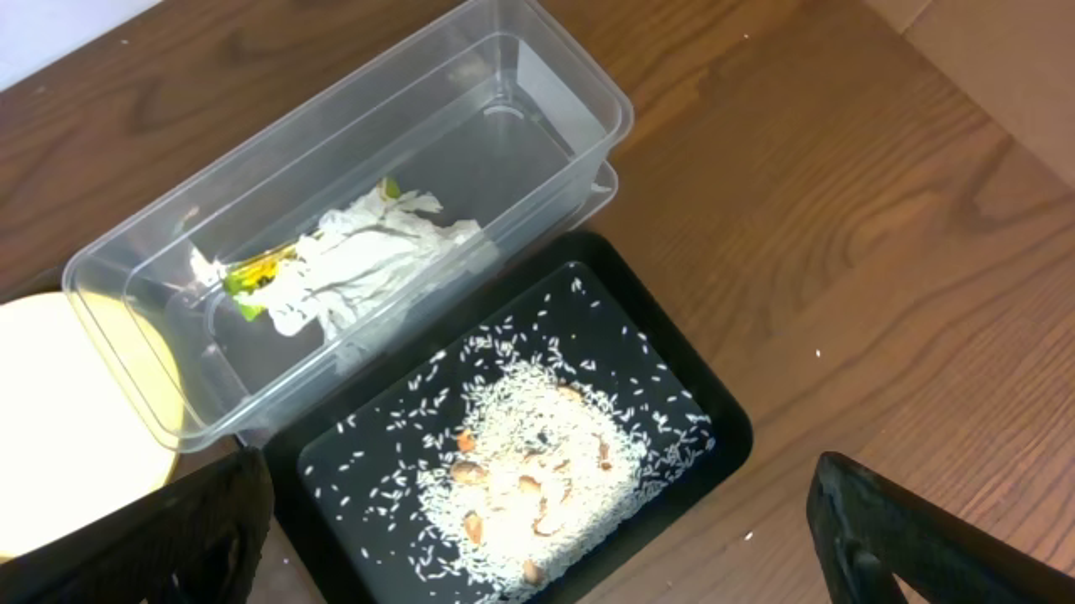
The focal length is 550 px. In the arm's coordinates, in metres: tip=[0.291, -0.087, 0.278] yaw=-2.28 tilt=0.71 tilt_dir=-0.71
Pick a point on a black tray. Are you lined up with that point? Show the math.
Black tray: at (625, 316)
Spot straight below the gripper: (534, 469)
Error right in the picture ~ 0.067 m
Error up in the picture ~ 0.108 m
Picture right, in the arm's axes = (cos(yaw), sin(yaw)) = (cos(-2.28), sin(-2.28)) = (-0.651, -0.759)
Picture up, in the arm's axes = (-sin(yaw), cos(yaw)) = (0.759, -0.651)
Move = error right * picture right + error up * picture up = 0.067 * (-0.651, -0.759) + 0.108 * (0.759, -0.651) = (0.038, -0.121) m
New position = tip + move = (0.291, -0.087) + (0.038, -0.121) = (0.329, -0.208) m
Distance to move = sqrt(0.038**2 + (-0.121)**2) = 0.127 m
Lined up (within 0.02 m)? 0.127 >= 0.02, so no
